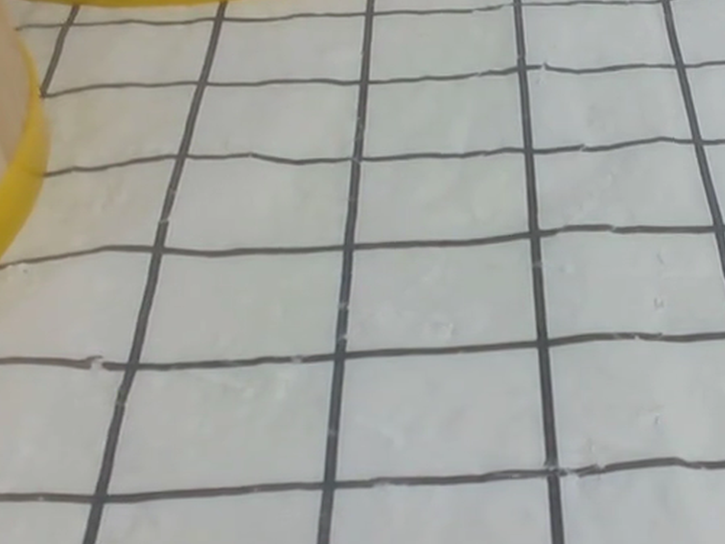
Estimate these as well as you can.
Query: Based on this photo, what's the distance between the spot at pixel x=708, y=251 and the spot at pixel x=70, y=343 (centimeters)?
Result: 15.6 cm.
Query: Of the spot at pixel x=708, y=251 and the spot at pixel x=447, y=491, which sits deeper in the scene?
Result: The spot at pixel x=708, y=251.
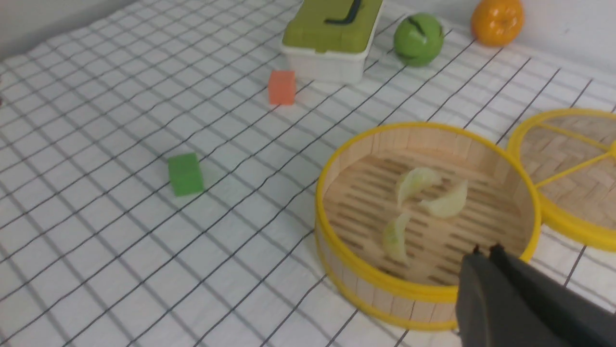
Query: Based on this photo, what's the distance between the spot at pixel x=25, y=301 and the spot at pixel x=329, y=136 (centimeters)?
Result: 39.5 cm.
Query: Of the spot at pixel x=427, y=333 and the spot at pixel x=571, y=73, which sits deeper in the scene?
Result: The spot at pixel x=571, y=73.
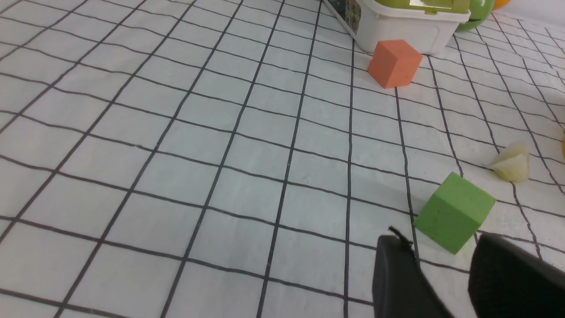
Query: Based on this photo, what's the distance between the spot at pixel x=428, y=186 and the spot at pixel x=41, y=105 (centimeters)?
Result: 29.9 cm.
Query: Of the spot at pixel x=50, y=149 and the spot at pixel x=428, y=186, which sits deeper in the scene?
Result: The spot at pixel x=428, y=186.
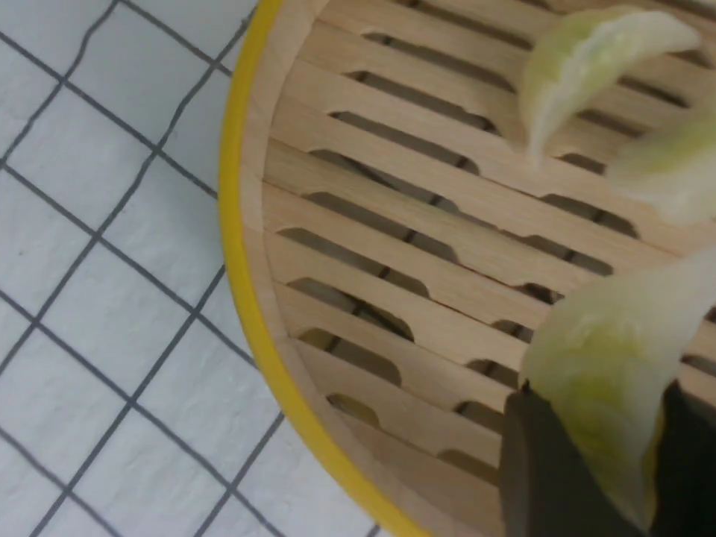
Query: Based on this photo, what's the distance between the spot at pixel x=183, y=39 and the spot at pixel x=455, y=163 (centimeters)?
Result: 11.8 cm.
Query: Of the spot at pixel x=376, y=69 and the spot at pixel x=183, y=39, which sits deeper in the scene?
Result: The spot at pixel x=183, y=39.
